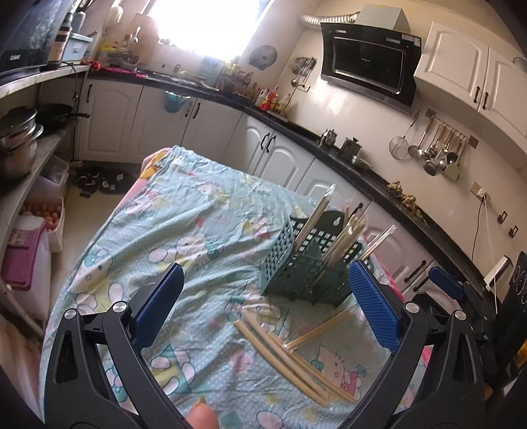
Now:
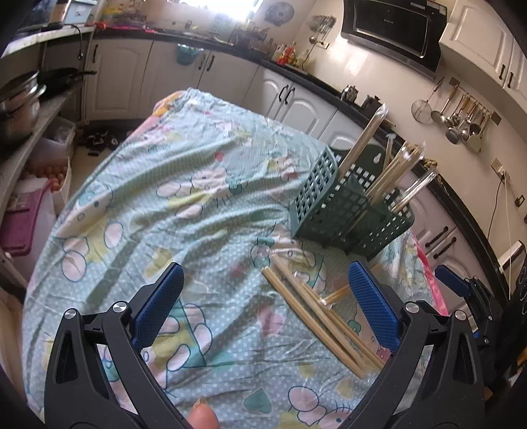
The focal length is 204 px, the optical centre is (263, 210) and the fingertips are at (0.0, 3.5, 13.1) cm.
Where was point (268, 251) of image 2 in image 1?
[239, 308]
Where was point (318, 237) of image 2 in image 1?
[285, 292]
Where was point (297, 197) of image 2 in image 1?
[266, 259]
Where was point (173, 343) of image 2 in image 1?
[166, 375]
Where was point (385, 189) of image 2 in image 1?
[341, 250]
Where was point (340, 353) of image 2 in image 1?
[303, 386]
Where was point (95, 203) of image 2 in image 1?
[99, 266]
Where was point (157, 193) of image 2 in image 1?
[148, 258]
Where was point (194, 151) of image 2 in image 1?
[177, 218]
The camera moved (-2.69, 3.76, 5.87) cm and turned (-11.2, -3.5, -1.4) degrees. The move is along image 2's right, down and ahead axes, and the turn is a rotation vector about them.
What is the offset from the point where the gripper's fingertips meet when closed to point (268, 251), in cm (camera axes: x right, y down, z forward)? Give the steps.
In image 1: (239, 308)
Lens distortion: too large to triangulate
Depth by eye ≈ 24.9 cm
Right of the camera = (x − centre x) × depth / focal length = (268 − 263) × 24.9 / 204 = 0.6 cm
Down from the camera = (y − centre y) × depth / focal length = (251 − 210) × 24.9 / 204 = 5.0 cm
Offset = (right, down, depth) − fingertips = (0.6, 5.0, 24.9) − (0.0, 3.5, 13.1) = (0.6, 1.5, 11.8) cm
Would closing now pinch that exact spot? no
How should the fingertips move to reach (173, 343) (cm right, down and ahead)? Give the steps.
In image 1: (166, 375)
Lens distortion: too large to triangulate
Depth by eye ≈ 13.2 cm
Right of the camera ≈ -7.6 cm
Down from the camera ≈ 11.2 cm
Offset = (right, down, depth) − fingertips = (-7.6, 11.2, 13.2) − (0.0, 3.5, 13.1) = (-7.6, 7.7, 0.1) cm
Would closing now pinch that exact spot? no
